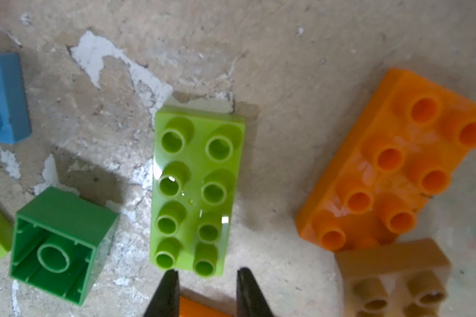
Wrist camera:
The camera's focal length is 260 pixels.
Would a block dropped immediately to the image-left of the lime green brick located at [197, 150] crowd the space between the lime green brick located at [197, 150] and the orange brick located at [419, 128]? no
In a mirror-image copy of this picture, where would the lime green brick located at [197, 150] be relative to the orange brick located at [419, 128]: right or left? right
